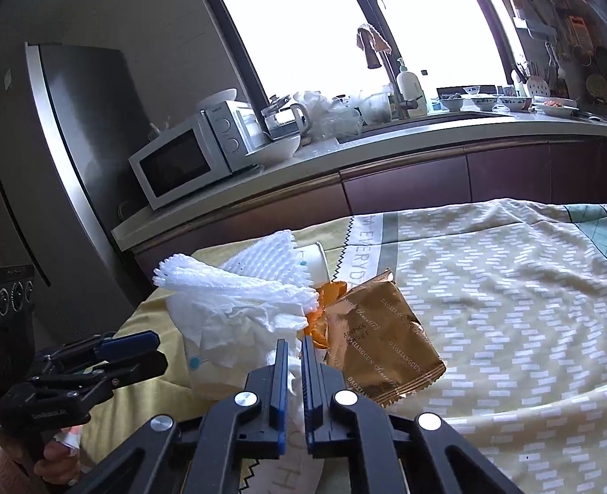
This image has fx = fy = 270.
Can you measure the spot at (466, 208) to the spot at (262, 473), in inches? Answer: Approx. 14.9 inches.
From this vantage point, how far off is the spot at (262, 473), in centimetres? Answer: Approx. 13.3 centimetres.
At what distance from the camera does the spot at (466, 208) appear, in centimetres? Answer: Approx. 32.4 centimetres.
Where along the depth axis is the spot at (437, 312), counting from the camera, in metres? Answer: Approx. 0.213 metres.
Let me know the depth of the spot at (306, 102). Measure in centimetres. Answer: Approx. 102.0 centimetres.
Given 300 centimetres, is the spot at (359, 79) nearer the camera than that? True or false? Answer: True.
